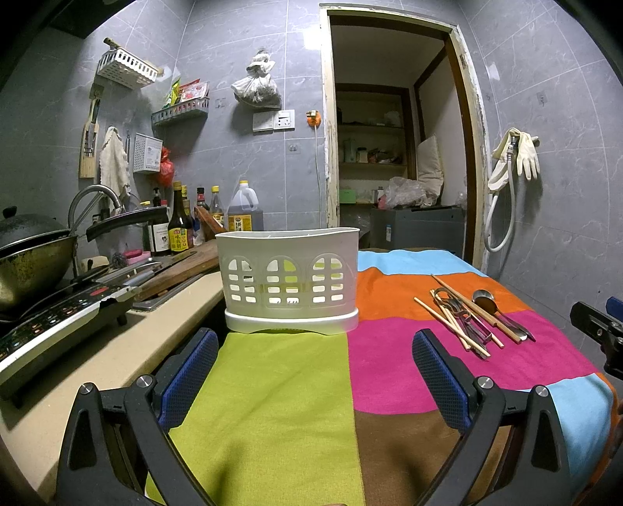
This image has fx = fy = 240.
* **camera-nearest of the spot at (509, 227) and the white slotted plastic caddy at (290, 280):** white slotted plastic caddy at (290, 280)
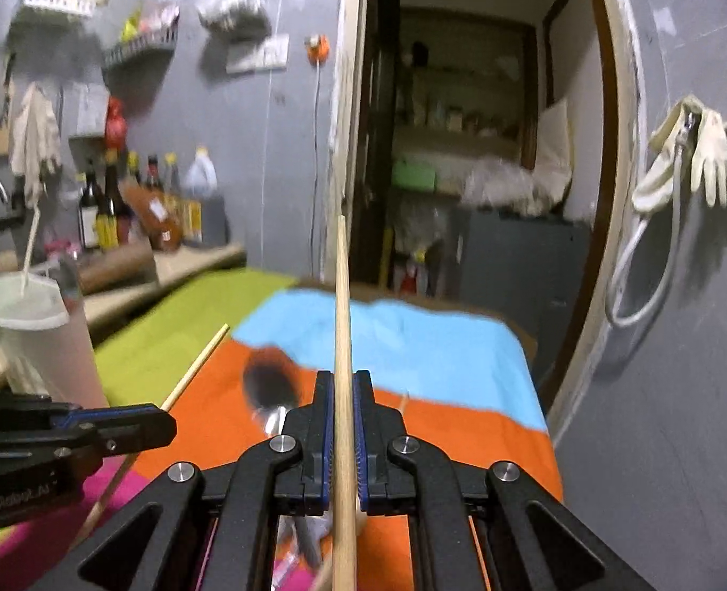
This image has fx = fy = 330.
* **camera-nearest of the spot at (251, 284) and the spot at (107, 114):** spot at (251, 284)
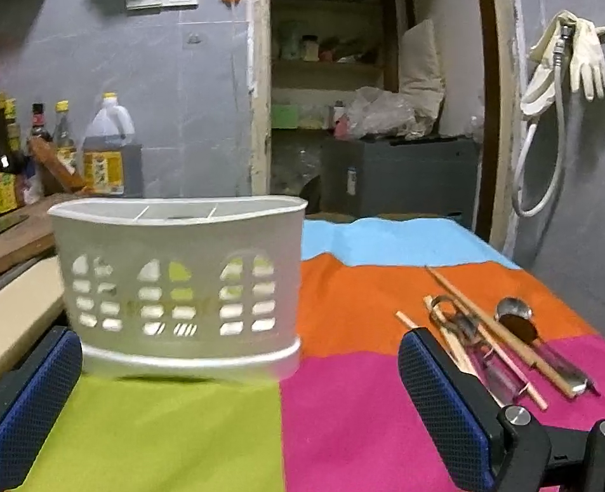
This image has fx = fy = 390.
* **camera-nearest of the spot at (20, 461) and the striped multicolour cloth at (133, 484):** spot at (20, 461)
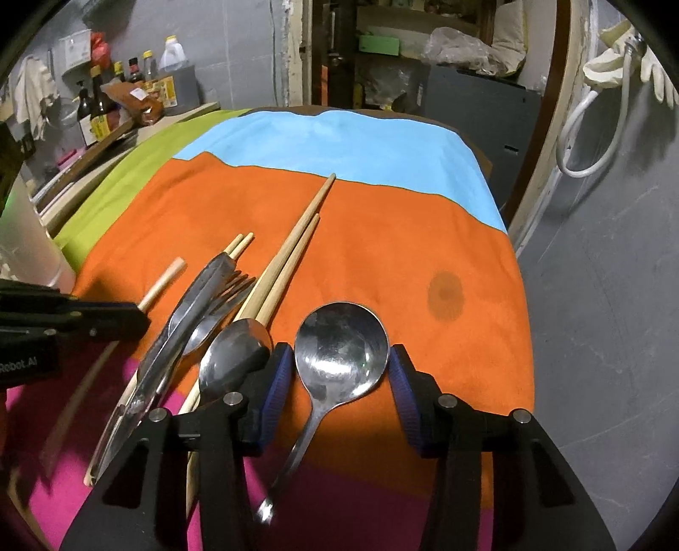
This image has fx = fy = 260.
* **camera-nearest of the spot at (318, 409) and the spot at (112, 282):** spot at (318, 409)
